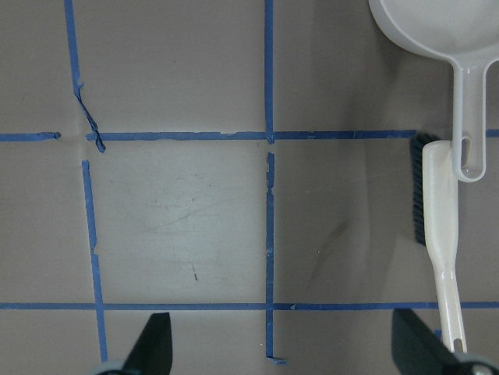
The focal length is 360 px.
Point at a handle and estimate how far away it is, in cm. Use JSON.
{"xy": [468, 133], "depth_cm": 38.2}
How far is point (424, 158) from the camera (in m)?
0.420
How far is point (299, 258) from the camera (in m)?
0.494
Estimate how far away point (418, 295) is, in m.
0.504
